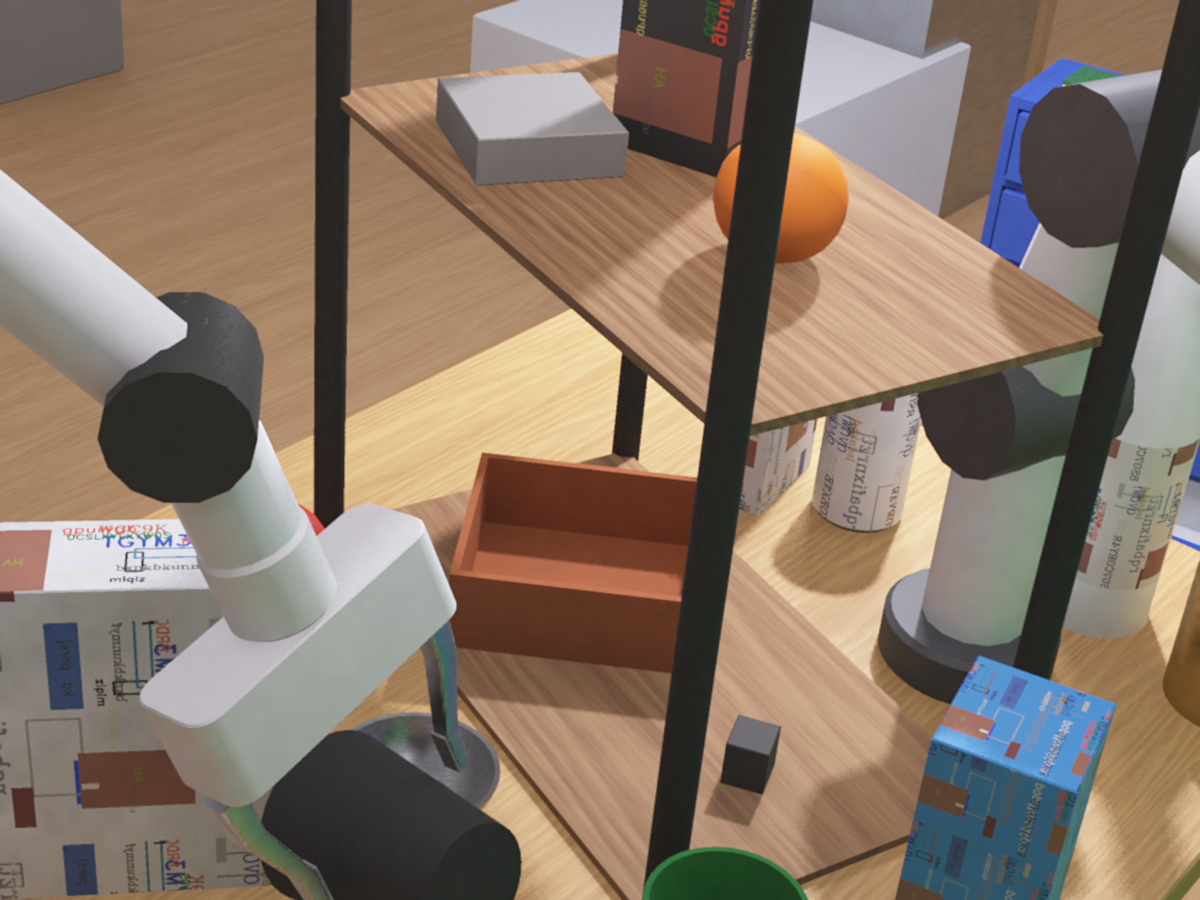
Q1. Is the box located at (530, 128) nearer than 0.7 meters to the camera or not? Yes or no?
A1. No.

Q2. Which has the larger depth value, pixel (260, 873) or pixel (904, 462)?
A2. pixel (904, 462)

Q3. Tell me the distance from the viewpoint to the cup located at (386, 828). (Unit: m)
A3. 0.860

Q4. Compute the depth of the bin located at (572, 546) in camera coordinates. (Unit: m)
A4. 1.306

